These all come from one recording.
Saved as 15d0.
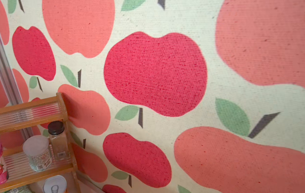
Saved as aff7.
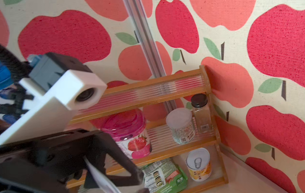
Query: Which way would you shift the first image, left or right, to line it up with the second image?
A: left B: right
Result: B
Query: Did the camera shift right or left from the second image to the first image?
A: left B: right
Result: B
